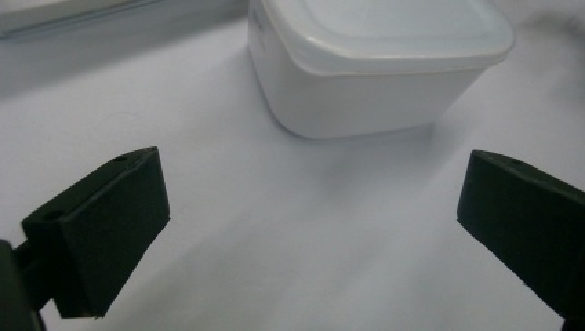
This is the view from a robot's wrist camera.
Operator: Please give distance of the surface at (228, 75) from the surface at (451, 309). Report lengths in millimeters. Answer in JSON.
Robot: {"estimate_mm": 172}
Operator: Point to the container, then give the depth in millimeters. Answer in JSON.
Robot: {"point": [375, 62], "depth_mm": 121}
